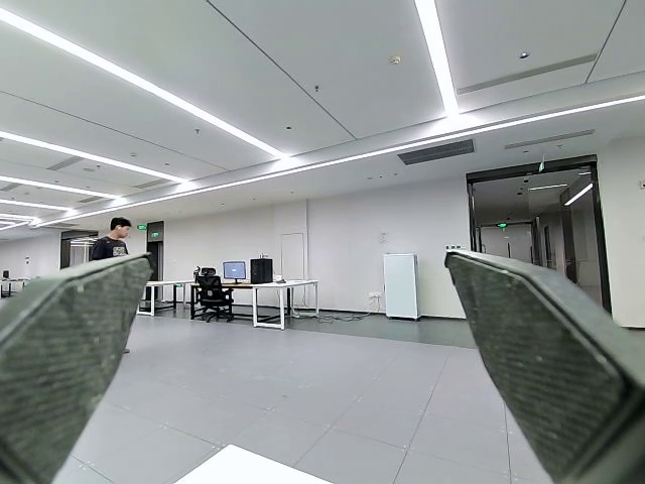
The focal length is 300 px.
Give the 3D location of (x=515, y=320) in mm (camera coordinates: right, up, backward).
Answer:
(43, -15, -66)

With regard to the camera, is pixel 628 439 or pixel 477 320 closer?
pixel 628 439

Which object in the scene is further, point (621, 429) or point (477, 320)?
point (477, 320)

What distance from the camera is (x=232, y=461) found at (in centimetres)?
49.0

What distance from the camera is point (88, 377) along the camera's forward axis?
2.57 inches

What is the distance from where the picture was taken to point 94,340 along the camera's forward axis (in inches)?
2.66

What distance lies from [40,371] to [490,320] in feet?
0.31

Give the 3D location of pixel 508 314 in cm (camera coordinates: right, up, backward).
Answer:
(4.3, -1.4, -6.8)

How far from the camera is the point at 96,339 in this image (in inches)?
2.69

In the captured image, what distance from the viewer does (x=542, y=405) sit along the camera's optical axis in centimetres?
6.1

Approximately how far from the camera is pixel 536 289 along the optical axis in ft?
0.20

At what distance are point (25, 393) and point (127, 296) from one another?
0.03 m

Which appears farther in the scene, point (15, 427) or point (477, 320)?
point (477, 320)

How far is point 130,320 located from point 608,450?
0.344 feet

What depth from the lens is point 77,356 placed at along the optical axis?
6.2cm

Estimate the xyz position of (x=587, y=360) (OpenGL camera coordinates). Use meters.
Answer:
(0.046, -0.018, -0.051)

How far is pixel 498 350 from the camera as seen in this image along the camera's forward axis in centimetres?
7.3

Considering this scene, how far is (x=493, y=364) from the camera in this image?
76 mm

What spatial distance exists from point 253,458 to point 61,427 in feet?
1.76

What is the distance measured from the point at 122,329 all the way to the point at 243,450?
1.802ft
